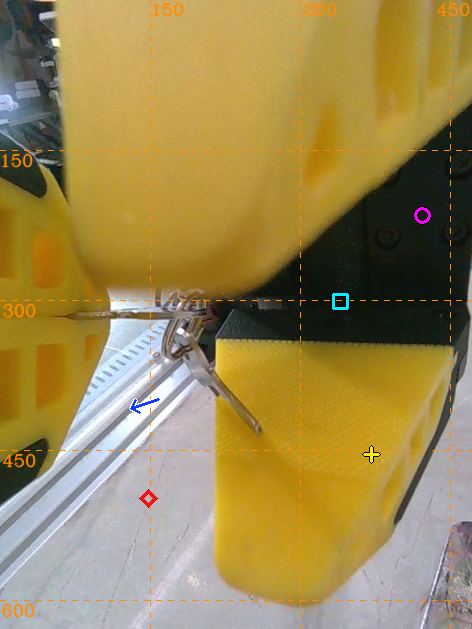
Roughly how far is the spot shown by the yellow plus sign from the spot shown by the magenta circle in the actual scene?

6.0 centimeters

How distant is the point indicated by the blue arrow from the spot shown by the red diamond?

11.0 centimeters

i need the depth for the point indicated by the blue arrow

42.0 centimeters

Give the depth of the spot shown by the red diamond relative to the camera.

33.4 centimeters

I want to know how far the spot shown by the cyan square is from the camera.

11.5 centimeters

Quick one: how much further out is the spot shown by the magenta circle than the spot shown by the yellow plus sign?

2.7 centimeters

